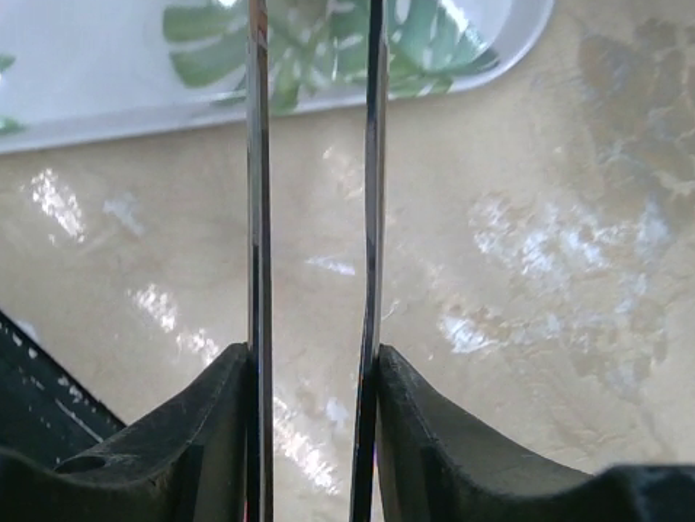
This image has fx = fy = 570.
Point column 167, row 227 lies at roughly 0.244 m from the camera.
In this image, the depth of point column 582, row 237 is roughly 0.268 m.
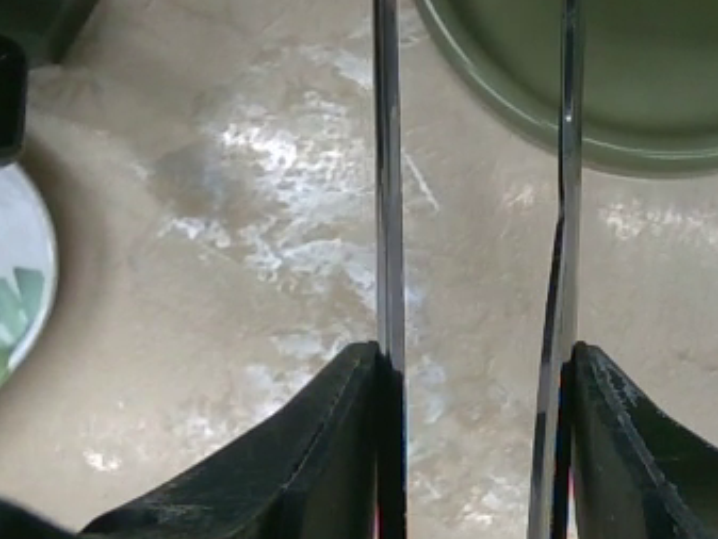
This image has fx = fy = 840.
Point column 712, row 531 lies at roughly 0.066 m from the camera.
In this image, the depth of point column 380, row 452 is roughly 0.133 m.
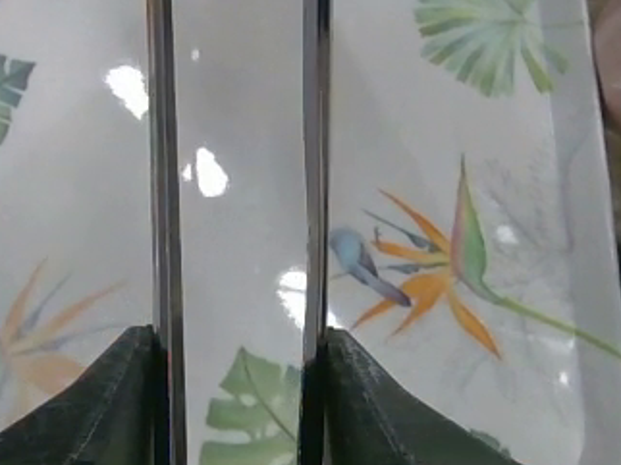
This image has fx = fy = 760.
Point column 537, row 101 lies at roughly 0.306 m from the camera.
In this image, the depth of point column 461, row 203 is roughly 0.296 m.
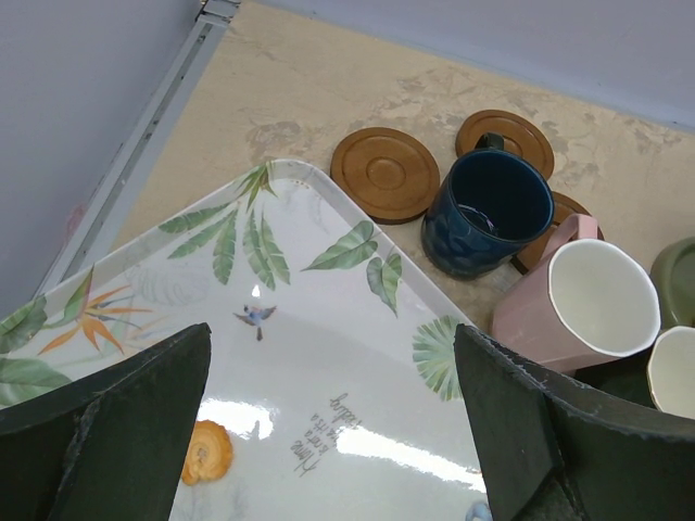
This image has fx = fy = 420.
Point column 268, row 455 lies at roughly 0.299 m from the camera.
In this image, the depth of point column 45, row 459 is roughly 0.068 m.
